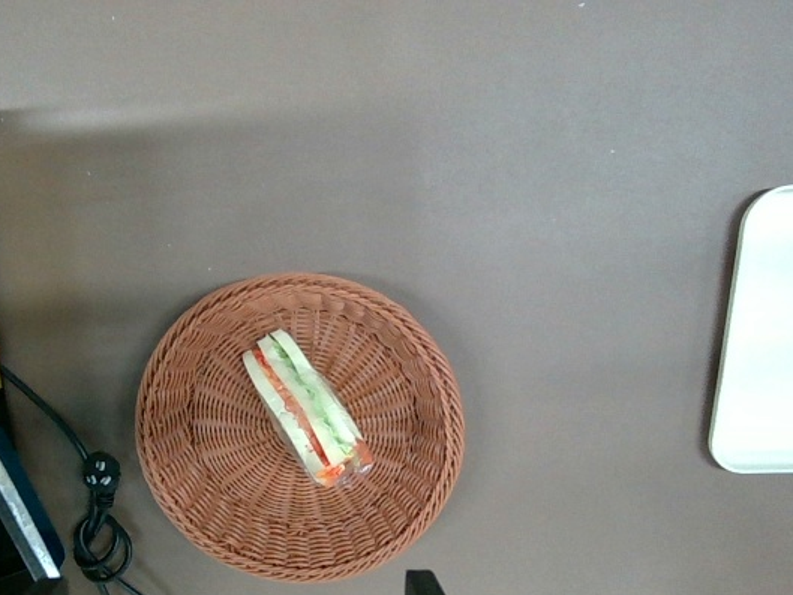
> How far away does the sandwich sit from the point where this was shot (centimeters)? Leave out the unit.
47.8
> What's the actual width across the basket (centimeters)? Leave out the unit.
29.3
